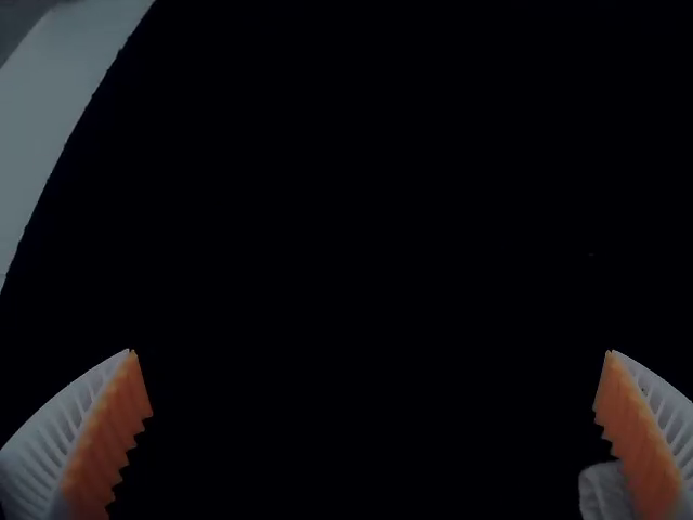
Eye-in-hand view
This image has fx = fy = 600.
In this image, the spot at x=68, y=54 is behind the spot at x=89, y=485 by roughly 15.3 in.
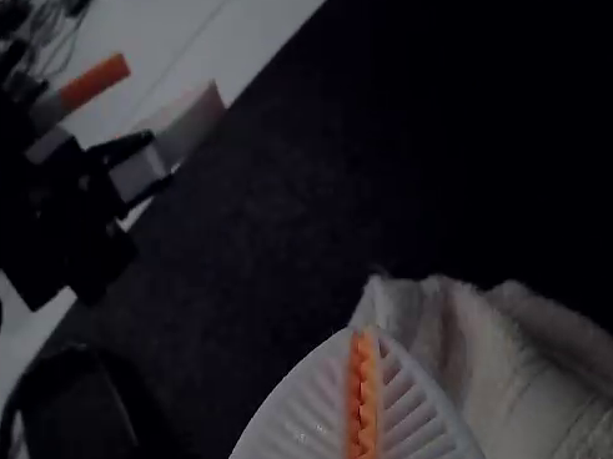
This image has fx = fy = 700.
In this image, the spot at x=440, y=288 is behind the spot at x=486, y=353 by roughly 1.6 in.
